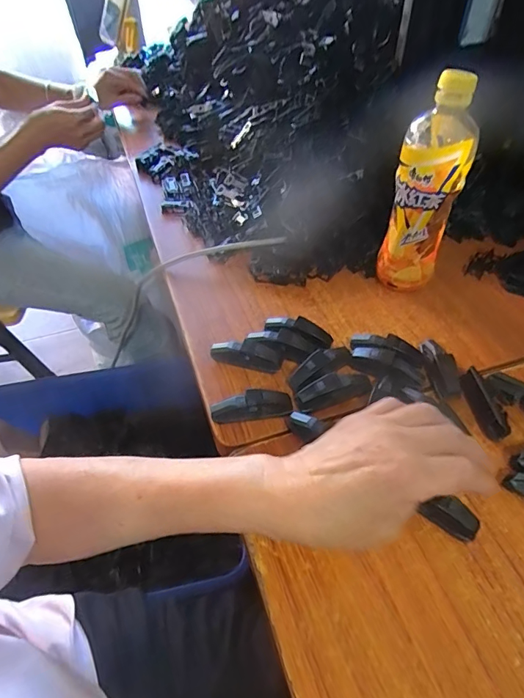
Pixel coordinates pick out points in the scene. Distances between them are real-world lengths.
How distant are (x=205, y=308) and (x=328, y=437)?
0.26 m

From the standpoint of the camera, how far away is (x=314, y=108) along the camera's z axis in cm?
64.0

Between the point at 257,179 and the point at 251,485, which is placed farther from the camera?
the point at 257,179

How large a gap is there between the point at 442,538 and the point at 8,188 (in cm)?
82.5

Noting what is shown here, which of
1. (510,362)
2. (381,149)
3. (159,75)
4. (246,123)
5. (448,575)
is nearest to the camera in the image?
(448,575)

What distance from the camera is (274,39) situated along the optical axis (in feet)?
2.44

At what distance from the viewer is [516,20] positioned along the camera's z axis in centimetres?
67.4

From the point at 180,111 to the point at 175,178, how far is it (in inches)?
6.83

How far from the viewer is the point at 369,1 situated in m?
0.69

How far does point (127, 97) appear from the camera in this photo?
0.90 meters

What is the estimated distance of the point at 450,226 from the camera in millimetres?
621

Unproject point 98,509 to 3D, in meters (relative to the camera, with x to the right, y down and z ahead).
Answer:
(-0.112, 0.110, 0.305)

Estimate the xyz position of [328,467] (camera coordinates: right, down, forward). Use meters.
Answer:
(0.041, 0.073, 0.274)

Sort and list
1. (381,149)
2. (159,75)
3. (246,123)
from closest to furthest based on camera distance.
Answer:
(381,149) < (246,123) < (159,75)

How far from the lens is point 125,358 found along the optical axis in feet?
2.93

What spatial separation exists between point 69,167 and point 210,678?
809 millimetres

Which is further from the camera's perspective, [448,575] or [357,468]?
[448,575]

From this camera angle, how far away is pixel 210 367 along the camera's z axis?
1.493 ft

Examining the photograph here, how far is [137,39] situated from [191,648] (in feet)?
4.76

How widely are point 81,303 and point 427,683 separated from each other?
30.25 inches

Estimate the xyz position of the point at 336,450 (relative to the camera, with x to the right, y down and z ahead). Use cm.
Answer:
(4.8, 6.5, 28.3)

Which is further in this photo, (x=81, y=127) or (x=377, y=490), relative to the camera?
(x=81, y=127)

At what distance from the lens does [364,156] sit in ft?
1.93
